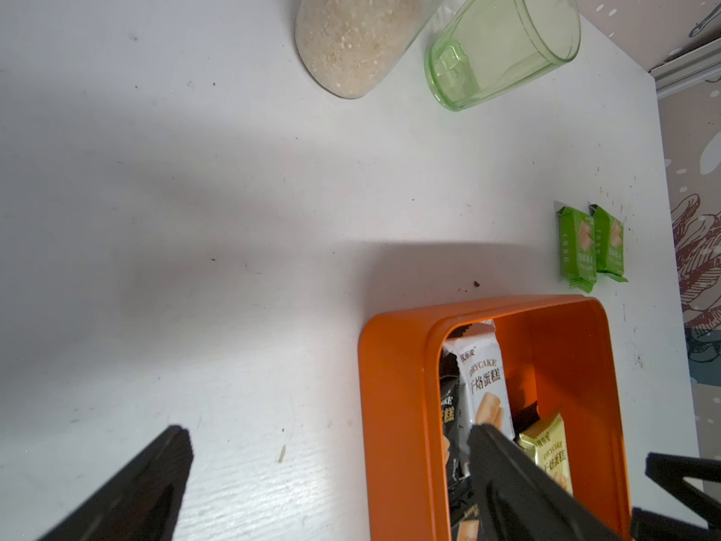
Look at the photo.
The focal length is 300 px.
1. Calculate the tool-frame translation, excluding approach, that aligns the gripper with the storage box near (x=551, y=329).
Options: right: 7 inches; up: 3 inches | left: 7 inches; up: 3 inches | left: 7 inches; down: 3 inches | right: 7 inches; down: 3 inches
right: 7 inches; down: 3 inches
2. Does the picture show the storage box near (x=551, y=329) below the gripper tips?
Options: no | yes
no
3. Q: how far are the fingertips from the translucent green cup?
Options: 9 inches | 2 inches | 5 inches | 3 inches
9 inches
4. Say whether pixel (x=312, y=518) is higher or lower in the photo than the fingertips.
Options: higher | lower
lower
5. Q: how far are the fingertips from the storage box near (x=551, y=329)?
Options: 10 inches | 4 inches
10 inches
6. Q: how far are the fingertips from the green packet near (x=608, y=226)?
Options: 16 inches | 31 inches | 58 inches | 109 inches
16 inches
